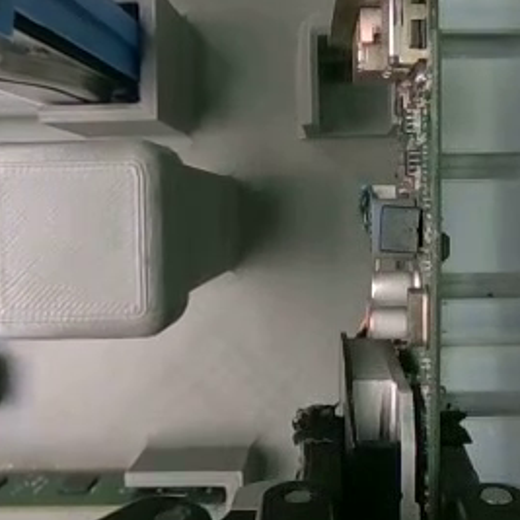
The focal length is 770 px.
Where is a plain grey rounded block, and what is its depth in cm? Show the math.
Position in the image: (100, 234)
Endpoints: (106, 141), (106, 337)
Size in the image = 337 − 141 = 196 px
Physical size ≈ 2.8 cm
Distance = focal length × physical size ÷ size in the image = 770 × 2.8 ÷ 196 = 11.0 cm
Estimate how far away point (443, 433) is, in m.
0.14
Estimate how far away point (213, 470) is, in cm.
22.9
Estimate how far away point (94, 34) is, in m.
0.18
